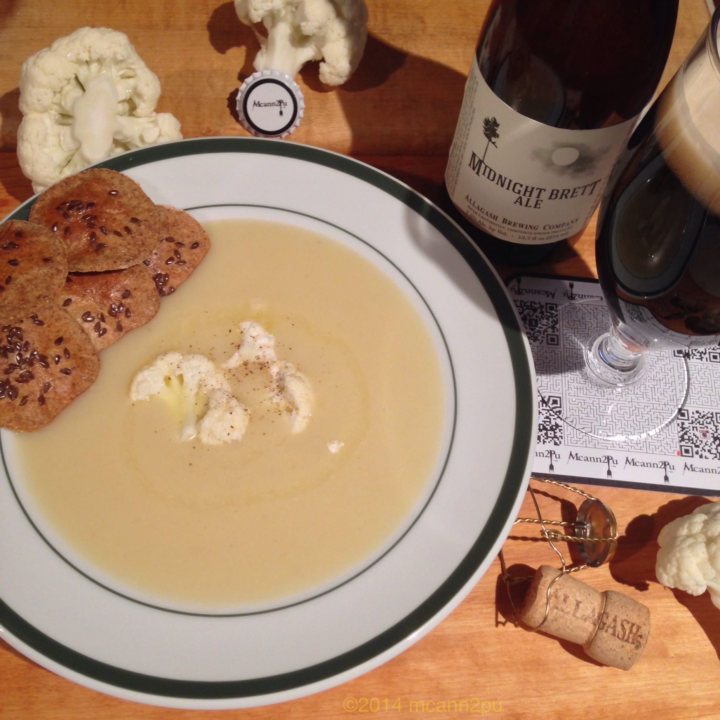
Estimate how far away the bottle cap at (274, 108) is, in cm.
45.2
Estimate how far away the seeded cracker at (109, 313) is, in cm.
38.4
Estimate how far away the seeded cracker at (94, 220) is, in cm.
38.4
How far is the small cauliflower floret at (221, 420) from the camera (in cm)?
37.2
